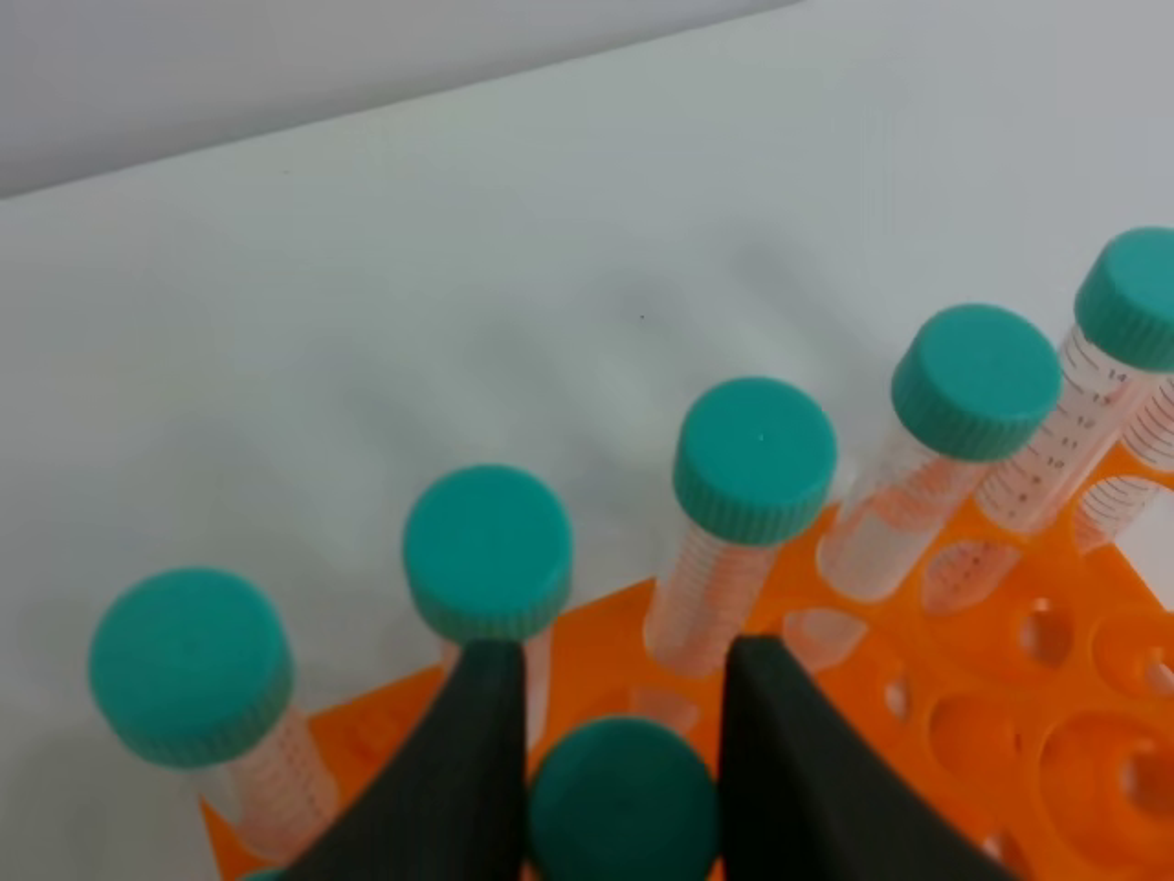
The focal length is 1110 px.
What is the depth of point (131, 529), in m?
0.245
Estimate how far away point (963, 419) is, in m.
0.146
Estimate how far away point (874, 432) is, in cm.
27.7
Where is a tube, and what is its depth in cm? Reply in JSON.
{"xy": [620, 806], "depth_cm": 10.6}
